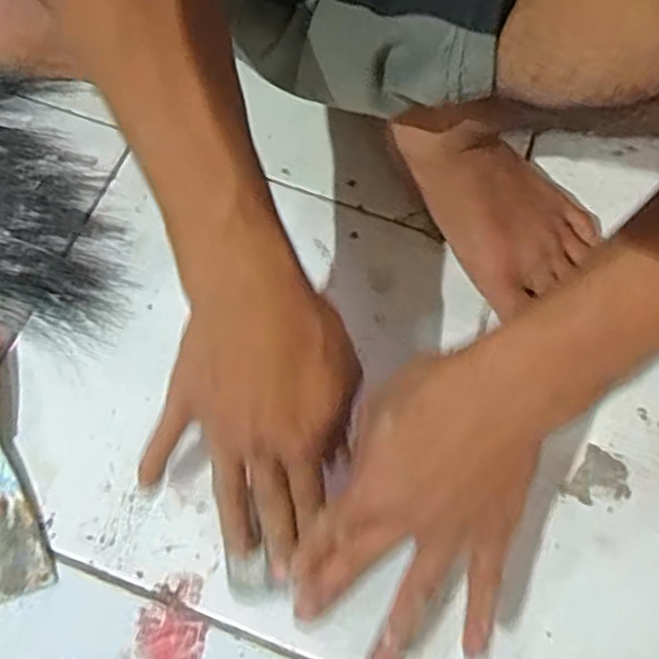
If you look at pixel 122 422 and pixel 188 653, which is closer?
pixel 188 653

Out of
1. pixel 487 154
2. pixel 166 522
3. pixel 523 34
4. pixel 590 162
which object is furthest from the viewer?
pixel 590 162

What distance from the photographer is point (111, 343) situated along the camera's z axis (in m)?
0.479

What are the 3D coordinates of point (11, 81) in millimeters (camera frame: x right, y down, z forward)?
(-249, -194, 528)

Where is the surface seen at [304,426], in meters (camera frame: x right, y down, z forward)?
(-0.014, 0.051, 0.384)

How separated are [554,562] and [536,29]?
32.5cm

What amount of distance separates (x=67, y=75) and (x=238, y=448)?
0.348 metres

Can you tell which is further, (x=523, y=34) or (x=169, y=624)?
(x=169, y=624)

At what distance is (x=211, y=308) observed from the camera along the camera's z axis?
366 millimetres

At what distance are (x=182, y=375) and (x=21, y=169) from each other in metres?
0.226

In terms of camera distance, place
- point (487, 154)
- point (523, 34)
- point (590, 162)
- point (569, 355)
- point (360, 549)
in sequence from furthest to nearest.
point (590, 162), point (487, 154), point (360, 549), point (569, 355), point (523, 34)

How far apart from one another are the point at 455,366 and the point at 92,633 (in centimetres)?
25.8

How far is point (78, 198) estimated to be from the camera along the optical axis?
51.6 centimetres

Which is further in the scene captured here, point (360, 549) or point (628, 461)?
point (628, 461)

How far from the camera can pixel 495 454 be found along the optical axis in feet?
1.182

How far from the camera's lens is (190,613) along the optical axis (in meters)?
0.424

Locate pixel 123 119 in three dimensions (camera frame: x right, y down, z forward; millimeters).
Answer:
(-98, -100, 324)

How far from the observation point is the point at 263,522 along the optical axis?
0.420 meters

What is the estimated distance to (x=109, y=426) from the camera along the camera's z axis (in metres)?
0.457

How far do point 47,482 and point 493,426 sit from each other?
27.2 centimetres

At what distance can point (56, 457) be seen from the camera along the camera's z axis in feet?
1.465

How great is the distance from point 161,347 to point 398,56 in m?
0.255

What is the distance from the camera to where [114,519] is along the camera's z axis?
43.7 cm
